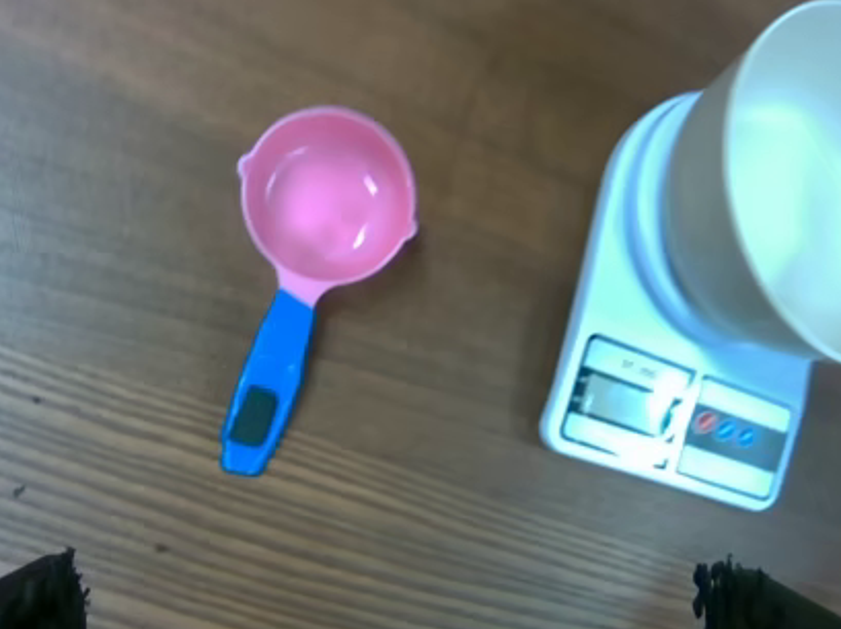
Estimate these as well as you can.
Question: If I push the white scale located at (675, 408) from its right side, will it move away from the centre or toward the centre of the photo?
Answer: toward the centre

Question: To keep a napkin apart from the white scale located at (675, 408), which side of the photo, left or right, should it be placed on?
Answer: left

